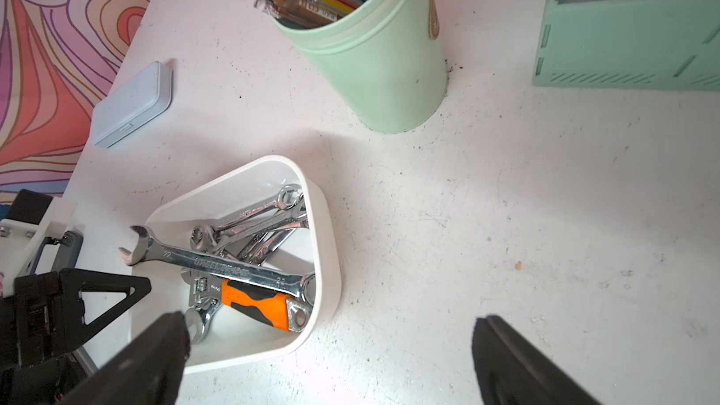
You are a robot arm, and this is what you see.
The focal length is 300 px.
> how far do the fingers have to go forward to get to the wrench at (151, 250)
[cm] Just the number.
19.8
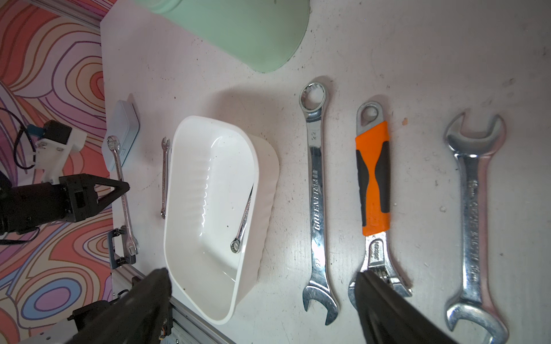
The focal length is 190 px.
> how far do the fingers have to go forward to get to the open-ended wrench at (471, 306)
[cm] Just the number.
3.5
